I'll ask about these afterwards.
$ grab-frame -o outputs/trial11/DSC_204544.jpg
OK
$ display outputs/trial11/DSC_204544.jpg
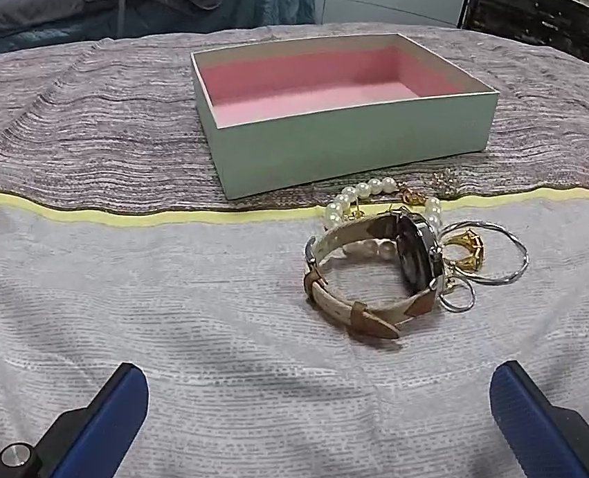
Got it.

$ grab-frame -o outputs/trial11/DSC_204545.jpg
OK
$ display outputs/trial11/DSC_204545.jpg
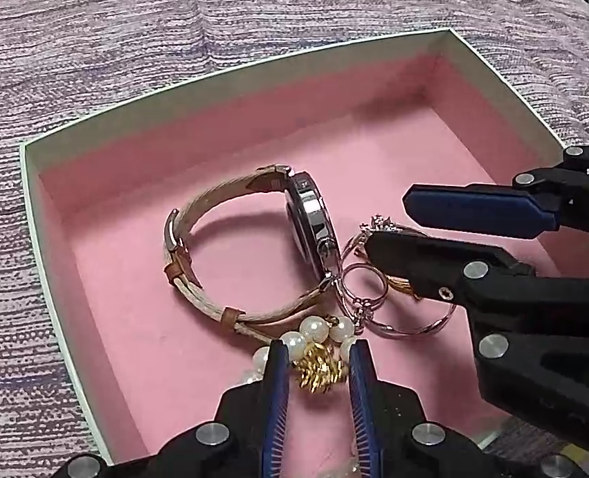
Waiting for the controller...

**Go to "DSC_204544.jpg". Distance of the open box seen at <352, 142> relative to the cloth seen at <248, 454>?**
Measured in 3D, the distance from the cloth seen at <248, 454> to the open box seen at <352, 142> is 18.7 cm.

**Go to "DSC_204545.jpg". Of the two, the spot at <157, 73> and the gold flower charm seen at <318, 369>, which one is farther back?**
From the camera's viewpoint, the farther of the spot at <157, 73> and the gold flower charm seen at <318, 369> is the spot at <157, 73>.

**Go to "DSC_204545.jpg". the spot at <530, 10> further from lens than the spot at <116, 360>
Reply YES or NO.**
YES

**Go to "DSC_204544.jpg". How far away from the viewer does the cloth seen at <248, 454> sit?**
Measured from the camera, the cloth seen at <248, 454> is 13.3 cm away.

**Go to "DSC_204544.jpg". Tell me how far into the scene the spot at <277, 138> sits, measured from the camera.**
The spot at <277, 138> appears at a camera distance of 23.6 cm.

